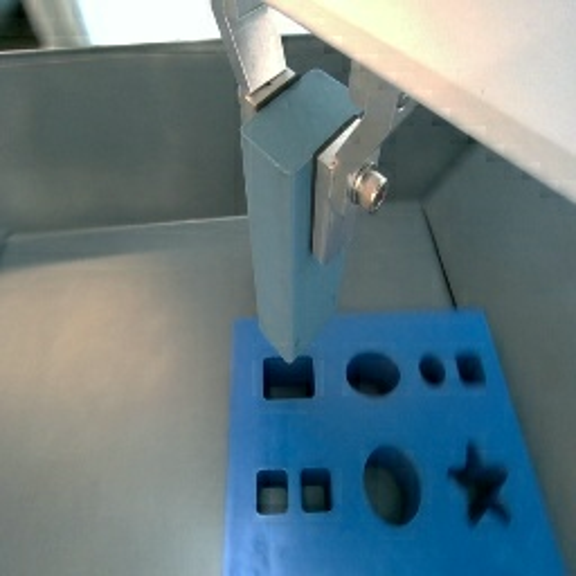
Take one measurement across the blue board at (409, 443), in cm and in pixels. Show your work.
Real size ≈ 22.6 cm
Edges: (230, 443), (520, 443)
Apparent size = 520 - 230 = 290 px
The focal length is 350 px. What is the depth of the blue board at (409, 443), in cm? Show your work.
Distance from the camera = focal length · real size / apparent size = 350 · 22.6 / 290 = 27.3 cm
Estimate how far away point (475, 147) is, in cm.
39.9
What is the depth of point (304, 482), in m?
0.28
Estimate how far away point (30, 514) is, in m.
0.29
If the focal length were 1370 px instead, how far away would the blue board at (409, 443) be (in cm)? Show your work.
Distance from the camera = focal length · real size / apparent size = 1370 · 22.6 / 290 = 106.8 cm
